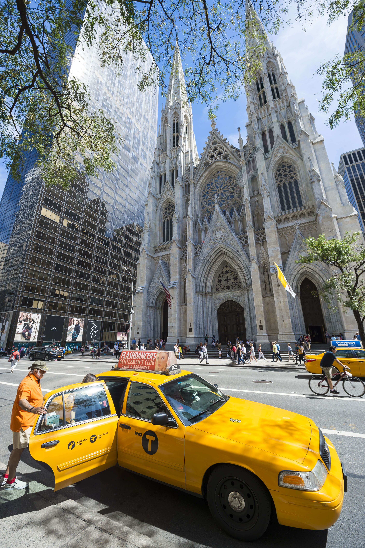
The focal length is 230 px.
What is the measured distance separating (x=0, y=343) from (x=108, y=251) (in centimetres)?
2363

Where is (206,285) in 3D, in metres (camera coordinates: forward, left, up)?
(26.50, -2.74, -1.30)

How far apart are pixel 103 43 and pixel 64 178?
453 cm

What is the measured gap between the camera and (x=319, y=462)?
2.32 meters

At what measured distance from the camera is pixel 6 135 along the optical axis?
7.57 m

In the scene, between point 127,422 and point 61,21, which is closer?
point 127,422

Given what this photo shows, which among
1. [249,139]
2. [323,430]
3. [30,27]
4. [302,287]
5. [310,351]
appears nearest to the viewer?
[323,430]

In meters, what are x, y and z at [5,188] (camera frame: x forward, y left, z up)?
(45.78, 34.78, 16.84)

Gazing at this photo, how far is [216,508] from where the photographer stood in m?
2.43

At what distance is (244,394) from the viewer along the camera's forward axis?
7648mm

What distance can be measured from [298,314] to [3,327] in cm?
3708

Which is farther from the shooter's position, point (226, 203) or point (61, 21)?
point (226, 203)

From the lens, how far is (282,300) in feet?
66.6

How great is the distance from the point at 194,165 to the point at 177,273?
1834cm

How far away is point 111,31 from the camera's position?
23.5ft

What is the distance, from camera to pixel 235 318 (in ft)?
83.7

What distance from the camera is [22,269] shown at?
110ft

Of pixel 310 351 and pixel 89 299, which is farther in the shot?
pixel 89 299

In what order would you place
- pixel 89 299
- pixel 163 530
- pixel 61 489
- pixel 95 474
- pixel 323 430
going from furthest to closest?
pixel 89 299
pixel 323 430
pixel 95 474
pixel 61 489
pixel 163 530

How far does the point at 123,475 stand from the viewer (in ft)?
11.7

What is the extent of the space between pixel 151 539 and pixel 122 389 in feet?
5.55

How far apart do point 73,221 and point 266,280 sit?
3485 cm

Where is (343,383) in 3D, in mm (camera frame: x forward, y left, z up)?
(7402, -5097, -3477)
